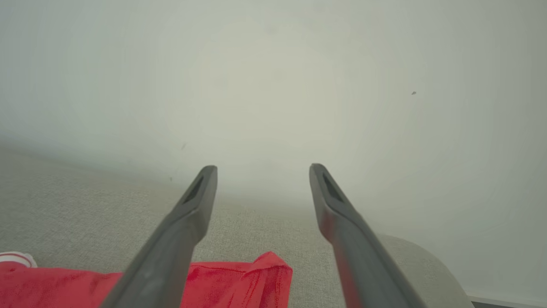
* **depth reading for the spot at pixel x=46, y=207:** 302 millimeters.
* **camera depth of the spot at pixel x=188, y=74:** 409 millimeters.
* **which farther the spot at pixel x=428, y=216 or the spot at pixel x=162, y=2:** The spot at pixel x=428, y=216.
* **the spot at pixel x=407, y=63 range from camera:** 375 millimeters.
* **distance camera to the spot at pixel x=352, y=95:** 403 millimeters.
